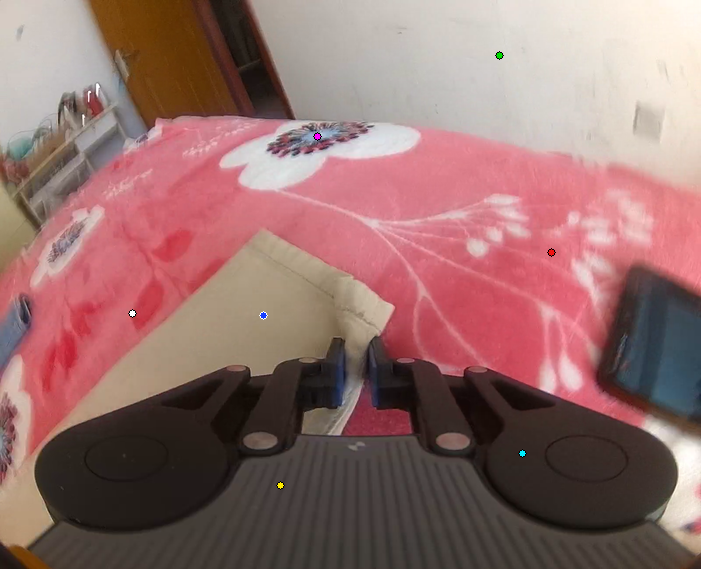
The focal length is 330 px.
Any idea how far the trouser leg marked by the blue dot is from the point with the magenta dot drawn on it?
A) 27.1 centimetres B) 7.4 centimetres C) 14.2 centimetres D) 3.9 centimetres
A
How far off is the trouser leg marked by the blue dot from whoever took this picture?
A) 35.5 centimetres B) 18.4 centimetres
B
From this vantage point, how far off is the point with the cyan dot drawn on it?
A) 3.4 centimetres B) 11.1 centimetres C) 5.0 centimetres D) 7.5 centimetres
C
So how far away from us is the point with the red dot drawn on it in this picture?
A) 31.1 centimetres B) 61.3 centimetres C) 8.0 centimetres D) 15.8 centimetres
D
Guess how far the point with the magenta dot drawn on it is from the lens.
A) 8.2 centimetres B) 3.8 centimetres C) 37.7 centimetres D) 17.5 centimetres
C
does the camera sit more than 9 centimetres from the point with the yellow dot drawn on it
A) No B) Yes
A
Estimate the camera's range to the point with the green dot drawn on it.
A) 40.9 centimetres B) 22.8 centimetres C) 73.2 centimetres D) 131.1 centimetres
C
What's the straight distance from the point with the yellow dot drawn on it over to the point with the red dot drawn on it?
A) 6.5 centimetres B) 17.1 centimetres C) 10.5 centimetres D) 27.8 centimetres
B
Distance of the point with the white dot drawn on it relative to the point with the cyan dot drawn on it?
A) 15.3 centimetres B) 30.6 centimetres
B
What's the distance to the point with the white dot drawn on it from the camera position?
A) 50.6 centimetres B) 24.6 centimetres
B
